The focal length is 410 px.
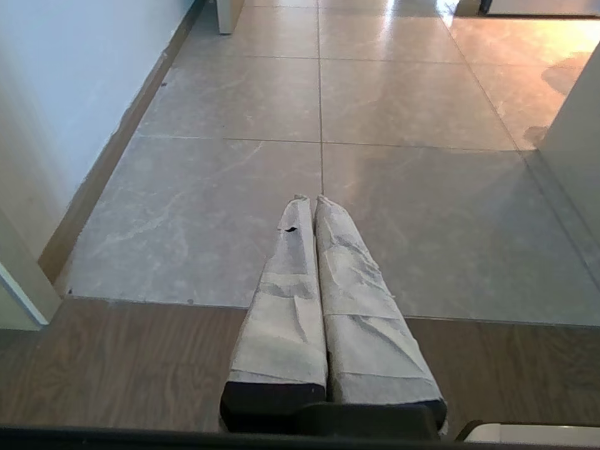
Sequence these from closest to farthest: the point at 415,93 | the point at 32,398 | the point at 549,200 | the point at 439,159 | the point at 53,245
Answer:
the point at 32,398 < the point at 53,245 < the point at 549,200 < the point at 439,159 < the point at 415,93

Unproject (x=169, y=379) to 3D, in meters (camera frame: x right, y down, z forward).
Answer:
(-0.239, 0.281, 0.720)

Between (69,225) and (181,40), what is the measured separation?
1.163 m

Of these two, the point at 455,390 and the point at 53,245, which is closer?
the point at 455,390

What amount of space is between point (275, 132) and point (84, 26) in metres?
0.596

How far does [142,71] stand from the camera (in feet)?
4.429

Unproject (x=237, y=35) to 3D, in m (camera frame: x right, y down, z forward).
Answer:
(-0.293, -0.874, 1.861)

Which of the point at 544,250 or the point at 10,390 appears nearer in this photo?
the point at 10,390

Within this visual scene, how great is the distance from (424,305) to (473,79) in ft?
3.741

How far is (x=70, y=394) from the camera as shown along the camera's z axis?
2.247 ft

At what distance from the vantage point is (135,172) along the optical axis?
1.128m

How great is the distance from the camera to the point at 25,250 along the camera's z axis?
2.274ft

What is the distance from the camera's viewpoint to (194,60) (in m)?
1.654

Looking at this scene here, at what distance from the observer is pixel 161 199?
105.9 centimetres

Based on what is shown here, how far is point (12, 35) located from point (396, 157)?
3.218ft

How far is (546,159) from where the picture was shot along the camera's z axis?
4.100ft

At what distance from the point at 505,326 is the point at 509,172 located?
548 millimetres

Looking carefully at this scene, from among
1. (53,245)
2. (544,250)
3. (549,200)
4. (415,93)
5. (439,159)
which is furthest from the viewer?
(415,93)

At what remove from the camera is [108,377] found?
713mm

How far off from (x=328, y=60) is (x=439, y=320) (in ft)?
4.062

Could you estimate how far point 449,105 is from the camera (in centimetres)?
147.5

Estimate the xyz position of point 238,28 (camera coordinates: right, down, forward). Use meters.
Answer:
(-0.296, -0.936, 1.923)

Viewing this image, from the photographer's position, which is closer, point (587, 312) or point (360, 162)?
point (587, 312)
